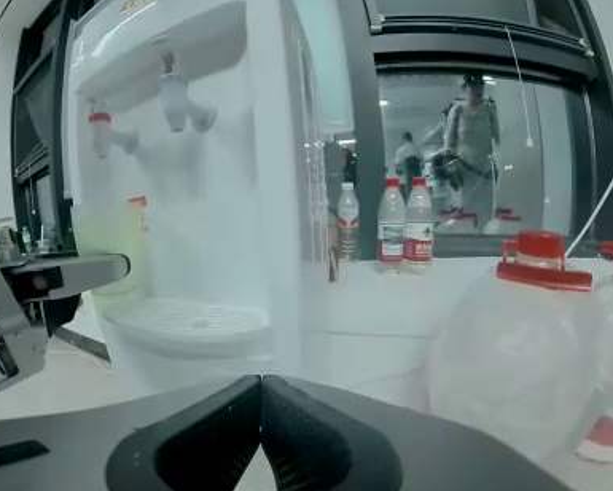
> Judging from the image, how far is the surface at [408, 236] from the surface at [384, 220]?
2.6in.
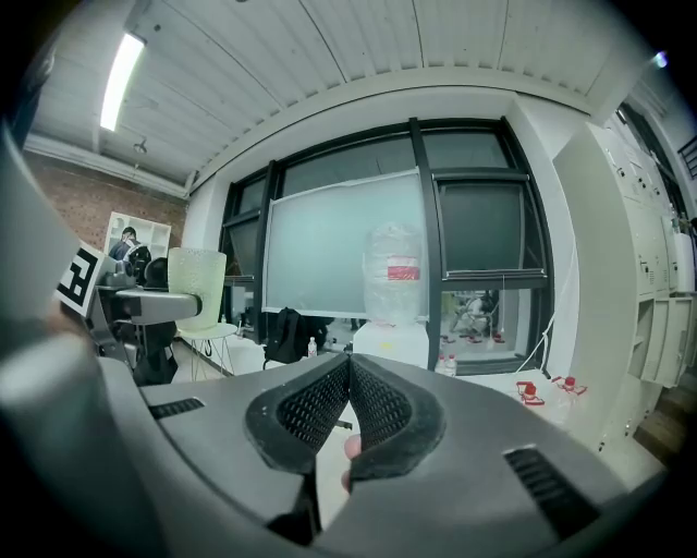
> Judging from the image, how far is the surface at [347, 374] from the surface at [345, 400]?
0.8in.
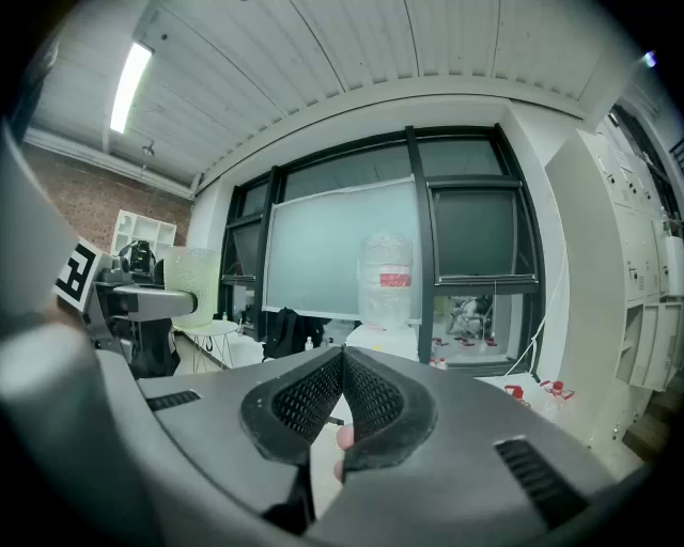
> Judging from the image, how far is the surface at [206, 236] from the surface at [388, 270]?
99.5in.
